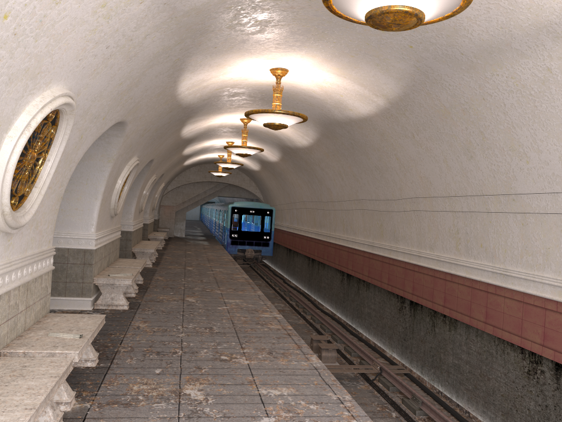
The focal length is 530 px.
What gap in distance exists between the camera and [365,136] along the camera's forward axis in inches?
390

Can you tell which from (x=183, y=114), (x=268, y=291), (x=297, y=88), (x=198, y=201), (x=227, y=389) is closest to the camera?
(x=227, y=389)

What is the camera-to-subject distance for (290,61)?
7.80 m

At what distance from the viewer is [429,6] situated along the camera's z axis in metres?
3.38

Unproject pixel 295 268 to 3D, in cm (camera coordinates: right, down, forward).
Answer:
(57, 223, 2028)

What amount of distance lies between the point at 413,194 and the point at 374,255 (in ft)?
8.63

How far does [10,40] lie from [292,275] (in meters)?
18.3

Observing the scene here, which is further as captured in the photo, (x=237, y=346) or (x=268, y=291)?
(x=268, y=291)

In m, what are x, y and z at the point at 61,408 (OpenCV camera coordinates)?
(-1.83, 1.64, 4.41)

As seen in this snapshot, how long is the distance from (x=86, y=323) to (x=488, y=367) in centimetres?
534

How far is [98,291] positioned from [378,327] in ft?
19.3

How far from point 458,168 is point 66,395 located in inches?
228

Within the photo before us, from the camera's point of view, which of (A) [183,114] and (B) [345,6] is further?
(A) [183,114]

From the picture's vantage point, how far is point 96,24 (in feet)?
12.6

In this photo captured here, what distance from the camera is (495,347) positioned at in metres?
7.16

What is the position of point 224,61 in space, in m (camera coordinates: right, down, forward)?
(-0.80, -2.11, 7.39)

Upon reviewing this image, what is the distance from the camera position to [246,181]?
90.3 ft

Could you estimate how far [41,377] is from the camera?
371 centimetres

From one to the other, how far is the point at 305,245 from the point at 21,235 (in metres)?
14.1

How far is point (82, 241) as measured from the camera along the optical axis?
8441 millimetres

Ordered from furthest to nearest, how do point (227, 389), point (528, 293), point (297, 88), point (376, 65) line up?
point (297, 88), point (376, 65), point (528, 293), point (227, 389)

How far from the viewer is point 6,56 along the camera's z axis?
303 centimetres

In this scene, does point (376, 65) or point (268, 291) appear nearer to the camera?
point (376, 65)
